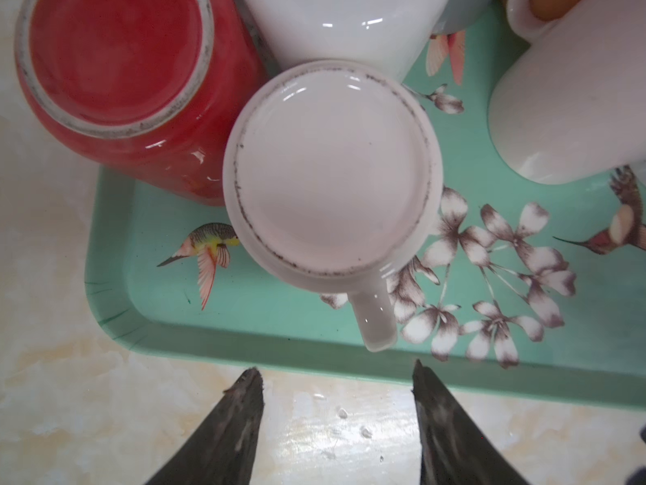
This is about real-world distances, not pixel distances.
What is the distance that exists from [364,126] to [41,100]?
4.34 inches

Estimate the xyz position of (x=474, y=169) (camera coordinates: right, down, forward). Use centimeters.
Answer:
(10.0, -4.5, 17.5)

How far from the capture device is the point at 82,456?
0.187 meters

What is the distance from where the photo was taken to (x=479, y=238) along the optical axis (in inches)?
6.88

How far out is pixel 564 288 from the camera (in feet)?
0.565

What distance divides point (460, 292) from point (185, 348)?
0.175 m

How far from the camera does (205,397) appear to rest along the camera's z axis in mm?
184

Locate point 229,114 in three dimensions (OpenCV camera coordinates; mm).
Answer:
(-36, -46, 105)

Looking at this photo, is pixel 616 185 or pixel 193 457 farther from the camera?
pixel 616 185

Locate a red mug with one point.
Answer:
[130, 82]

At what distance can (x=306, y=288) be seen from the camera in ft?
0.321

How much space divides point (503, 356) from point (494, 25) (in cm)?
20.6

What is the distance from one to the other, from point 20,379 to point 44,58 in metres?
0.197

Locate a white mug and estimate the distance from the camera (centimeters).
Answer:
[332, 167], 9.7 centimeters

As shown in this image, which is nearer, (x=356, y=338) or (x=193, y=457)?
(x=193, y=457)

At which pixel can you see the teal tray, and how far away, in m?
(236, 324), 0.182 m

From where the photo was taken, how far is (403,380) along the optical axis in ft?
0.533

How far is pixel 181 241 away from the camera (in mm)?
183

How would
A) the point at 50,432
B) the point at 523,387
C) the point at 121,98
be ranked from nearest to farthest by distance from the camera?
the point at 121,98 → the point at 523,387 → the point at 50,432

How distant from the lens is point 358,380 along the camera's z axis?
0.536 feet
